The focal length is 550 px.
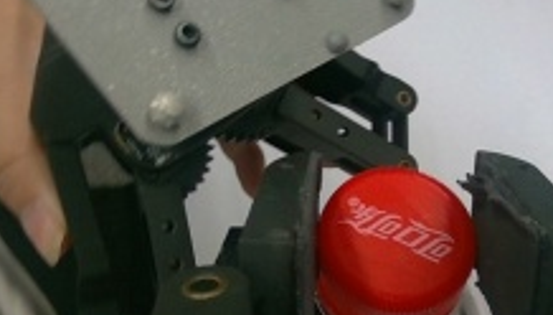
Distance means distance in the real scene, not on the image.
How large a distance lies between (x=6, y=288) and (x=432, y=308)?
32.8 cm

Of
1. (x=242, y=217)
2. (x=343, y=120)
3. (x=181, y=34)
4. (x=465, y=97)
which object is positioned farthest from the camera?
(x=465, y=97)

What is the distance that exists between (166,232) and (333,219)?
0.053 metres

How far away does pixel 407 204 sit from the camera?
113 millimetres

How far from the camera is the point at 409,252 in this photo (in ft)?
0.353

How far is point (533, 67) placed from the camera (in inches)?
14.38

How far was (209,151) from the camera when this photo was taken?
6.22 inches

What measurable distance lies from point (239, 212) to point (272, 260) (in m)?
0.258

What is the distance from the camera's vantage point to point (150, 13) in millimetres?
100

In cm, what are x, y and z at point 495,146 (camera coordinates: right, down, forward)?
(13.9, -0.7, 33.5)

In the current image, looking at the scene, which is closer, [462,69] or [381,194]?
[381,194]

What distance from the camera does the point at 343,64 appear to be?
0.166 meters

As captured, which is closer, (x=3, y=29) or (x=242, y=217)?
(x=3, y=29)

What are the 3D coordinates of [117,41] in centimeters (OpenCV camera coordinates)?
(-2.7, -2.0, 9.8)

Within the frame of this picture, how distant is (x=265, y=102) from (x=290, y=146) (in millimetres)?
18

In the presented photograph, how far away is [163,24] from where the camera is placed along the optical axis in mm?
100

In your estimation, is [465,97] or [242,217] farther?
[465,97]

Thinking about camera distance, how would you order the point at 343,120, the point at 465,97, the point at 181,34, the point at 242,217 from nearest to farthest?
the point at 181,34, the point at 343,120, the point at 242,217, the point at 465,97

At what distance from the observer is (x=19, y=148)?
154 millimetres

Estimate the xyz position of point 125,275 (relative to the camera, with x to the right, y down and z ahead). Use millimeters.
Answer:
(-38, 30, 145)

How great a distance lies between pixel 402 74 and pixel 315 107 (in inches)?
8.90

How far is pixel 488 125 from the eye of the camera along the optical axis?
343mm
